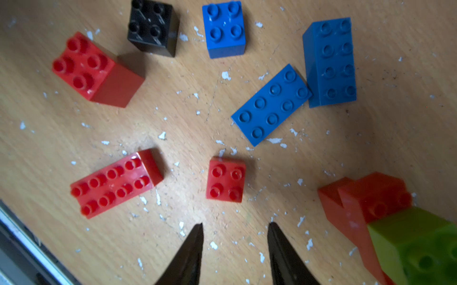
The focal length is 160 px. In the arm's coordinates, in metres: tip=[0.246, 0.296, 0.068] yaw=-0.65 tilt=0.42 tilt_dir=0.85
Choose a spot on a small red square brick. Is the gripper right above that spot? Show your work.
Small red square brick: pixel (225, 179)
Spot straight below the gripper: (230, 204)
Gap right in the picture ~ -0.004 m
Gap up in the picture ~ 0.018 m
Picture right, in the arm's axes = (cos(yaw), sin(yaw)) = (cos(-0.65), sin(-0.65)) = (0.796, -0.605)
Picture up, in the arm's axes = (-sin(yaw), cos(yaw)) = (0.605, 0.796)
Move = gap right * picture right + gap up * picture up = -0.004 * (0.796, -0.605) + 0.018 * (0.605, 0.796) = (0.008, 0.017) m
New position = tip + move = (0.246, 0.296) + (0.008, 0.017) = (0.254, 0.313) m
Length of the move = sqrt(0.008**2 + 0.017**2) = 0.019 m
Lined up (within 0.02 m)? 0.019 < 0.02, so yes
